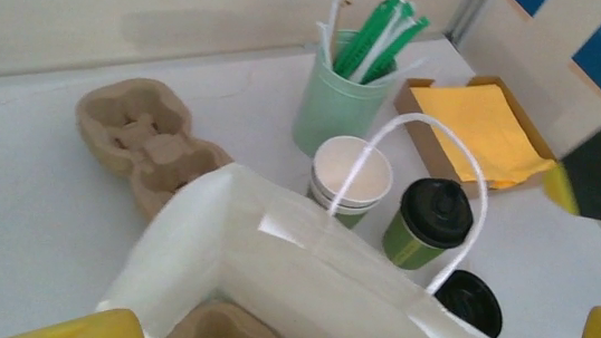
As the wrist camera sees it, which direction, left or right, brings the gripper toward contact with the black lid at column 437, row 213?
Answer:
right
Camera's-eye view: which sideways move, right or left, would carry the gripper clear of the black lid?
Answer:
left
